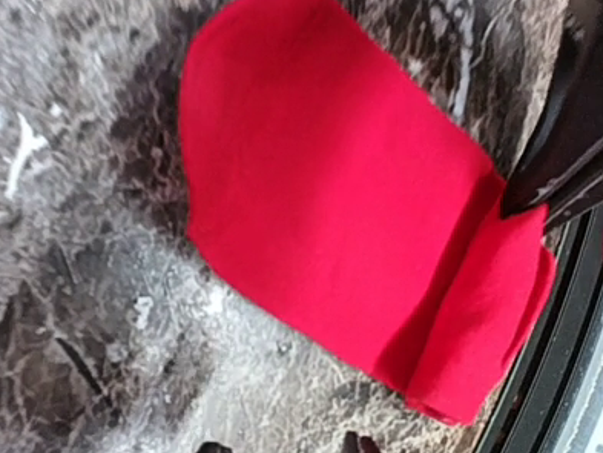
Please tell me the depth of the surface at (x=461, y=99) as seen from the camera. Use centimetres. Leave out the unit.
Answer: 16.6
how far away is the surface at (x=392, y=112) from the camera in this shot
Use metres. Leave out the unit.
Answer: 0.145
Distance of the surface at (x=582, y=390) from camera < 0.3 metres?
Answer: Yes.
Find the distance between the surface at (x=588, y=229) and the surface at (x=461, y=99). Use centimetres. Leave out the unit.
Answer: 9.8
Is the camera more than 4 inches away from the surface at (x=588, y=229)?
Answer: Yes.
